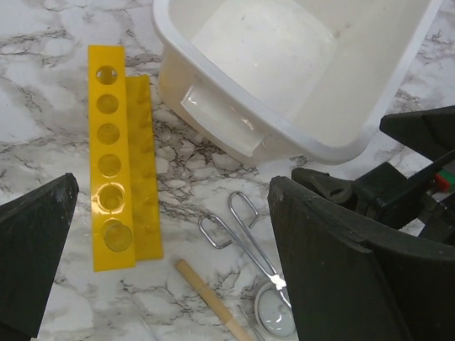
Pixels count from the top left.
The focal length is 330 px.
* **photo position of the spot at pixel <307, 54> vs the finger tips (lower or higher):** higher
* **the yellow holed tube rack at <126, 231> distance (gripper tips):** 7 inches
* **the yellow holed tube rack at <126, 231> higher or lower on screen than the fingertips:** lower
